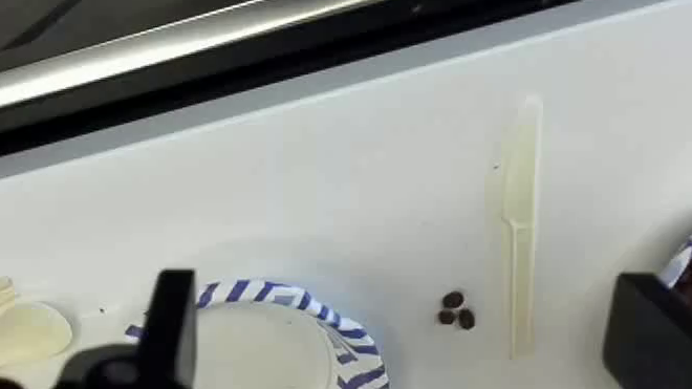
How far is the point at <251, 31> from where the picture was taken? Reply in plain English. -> Somewhere near 40.5 centimetres.
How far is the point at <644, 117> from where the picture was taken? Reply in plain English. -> Somewhere near 39.4 centimetres.
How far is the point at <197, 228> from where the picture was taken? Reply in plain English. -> Somewhere near 38.7 centimetres.
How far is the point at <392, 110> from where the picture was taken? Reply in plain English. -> Somewhere near 37.6 centimetres.
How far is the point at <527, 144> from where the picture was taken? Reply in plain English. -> Somewhere near 39.2 centimetres.
